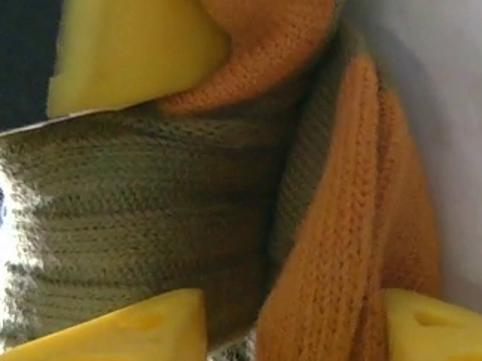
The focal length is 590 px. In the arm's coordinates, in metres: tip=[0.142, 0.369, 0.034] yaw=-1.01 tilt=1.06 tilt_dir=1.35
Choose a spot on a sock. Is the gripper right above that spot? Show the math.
Sock: at (152, 211)
Spot straight below the gripper: (289, 319)
Offset right in the picture ~ -0.010 m
Offset up in the picture ~ 0.017 m
Picture right, in the arm's axes = (cos(yaw), sin(yaw)) = (cos(-1.01), sin(-1.01)) = (0.532, -0.847)
Picture up, in the arm's axes = (-sin(yaw), cos(yaw)) = (0.847, 0.532)
Move = offset right * picture right + offset up * picture up = -0.010 * (0.532, -0.847) + 0.017 * (0.847, 0.532) = (0.009, 0.018) m
New position = tip + move = (0.142, 0.369) + (0.009, 0.018) = (0.151, 0.387) m
Distance to move = sqrt(0.009**2 + 0.018**2) = 0.02012 m
Lined up (within 0.02 m)? 0.02012 >= 0.02, so no
